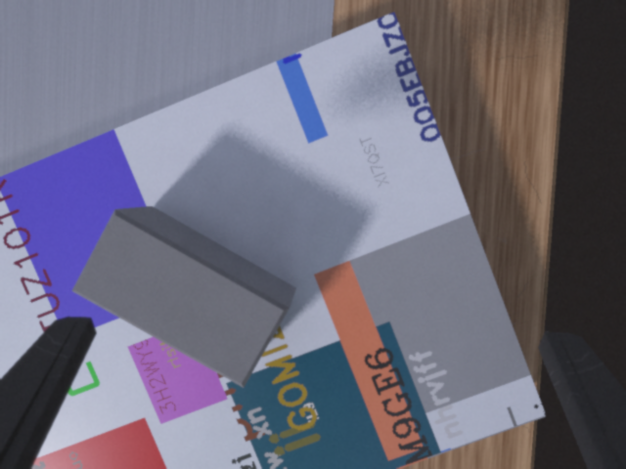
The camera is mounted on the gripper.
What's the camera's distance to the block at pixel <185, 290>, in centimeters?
It's roughly 12.7cm from the lens.
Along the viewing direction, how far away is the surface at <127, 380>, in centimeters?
It's 15.9cm away.
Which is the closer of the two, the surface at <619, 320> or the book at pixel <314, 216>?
The book at pixel <314, 216>, I think.
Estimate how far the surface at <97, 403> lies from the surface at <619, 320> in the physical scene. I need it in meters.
I get 0.431m.
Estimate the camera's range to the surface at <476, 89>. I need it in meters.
Its depth is about 0.167m.
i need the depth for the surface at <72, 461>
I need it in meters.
It's about 0.162m away.
